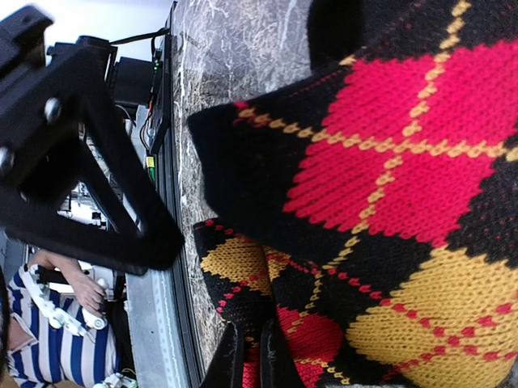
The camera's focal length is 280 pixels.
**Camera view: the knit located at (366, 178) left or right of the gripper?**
Easy: right.

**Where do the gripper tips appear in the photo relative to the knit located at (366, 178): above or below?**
In the photo, the gripper tips are below the knit located at (366, 178).

